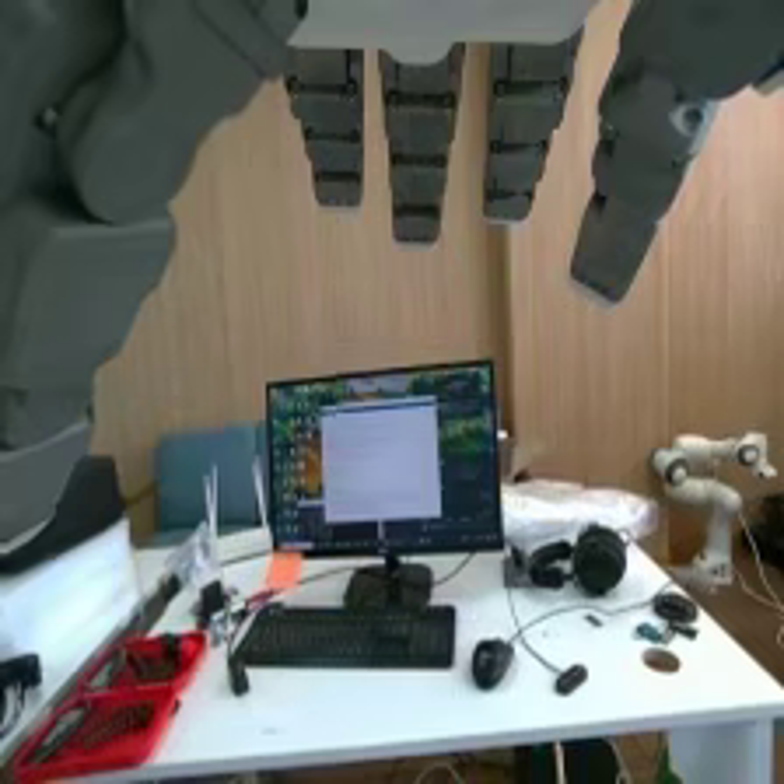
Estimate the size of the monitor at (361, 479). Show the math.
Real size ≈ 52.9 cm
Edge pixels: (272, 484), (499, 473)
Size in pixels = √((499 - 272)² + (484 - 473)²) = 227 px
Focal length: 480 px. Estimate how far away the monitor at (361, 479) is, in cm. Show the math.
Distance = focal length · real size / size in pixels = 480 · 52.9 / 227 = 111.9 cm
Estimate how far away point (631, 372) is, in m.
2.573
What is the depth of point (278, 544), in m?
1.139
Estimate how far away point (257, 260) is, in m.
2.719
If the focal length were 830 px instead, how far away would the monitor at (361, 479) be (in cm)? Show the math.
Distance = focal length · real size / size in pixels = 830 · 52.9 / 227 = 193.4 cm
